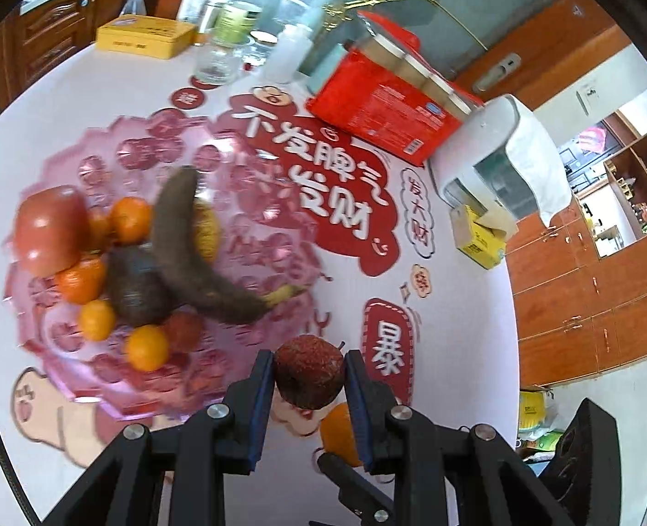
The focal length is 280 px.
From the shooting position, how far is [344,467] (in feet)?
0.40

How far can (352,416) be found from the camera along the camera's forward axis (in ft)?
0.30

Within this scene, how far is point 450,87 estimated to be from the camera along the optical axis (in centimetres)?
41.9

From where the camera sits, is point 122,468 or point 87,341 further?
point 87,341

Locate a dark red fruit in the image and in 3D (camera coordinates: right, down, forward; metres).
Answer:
(308, 373), at (-0.006, 0.044, 0.106)

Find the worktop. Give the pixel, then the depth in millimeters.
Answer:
[132, 96], 289 millimeters

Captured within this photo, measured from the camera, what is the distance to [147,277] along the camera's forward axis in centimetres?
17.9

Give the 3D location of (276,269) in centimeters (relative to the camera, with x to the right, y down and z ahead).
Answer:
(-4.3, 0.6, 25.6)

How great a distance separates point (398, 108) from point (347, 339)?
403mm

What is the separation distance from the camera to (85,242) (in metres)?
0.15

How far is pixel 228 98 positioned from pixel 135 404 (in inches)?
17.09

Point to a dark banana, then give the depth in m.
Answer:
(193, 255), 0.184 m

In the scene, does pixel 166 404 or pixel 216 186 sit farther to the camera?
pixel 216 186

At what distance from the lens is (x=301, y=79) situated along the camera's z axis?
0.52 meters

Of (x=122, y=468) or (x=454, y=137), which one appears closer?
(x=122, y=468)

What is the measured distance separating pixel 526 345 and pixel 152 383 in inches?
82.50

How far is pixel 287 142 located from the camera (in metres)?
0.40

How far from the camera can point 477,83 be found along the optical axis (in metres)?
0.49

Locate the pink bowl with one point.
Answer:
[90, 381]

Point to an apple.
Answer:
[50,234]

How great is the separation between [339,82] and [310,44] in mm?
112

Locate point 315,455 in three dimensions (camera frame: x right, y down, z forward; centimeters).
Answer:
(-0.6, 19.6, 24.1)
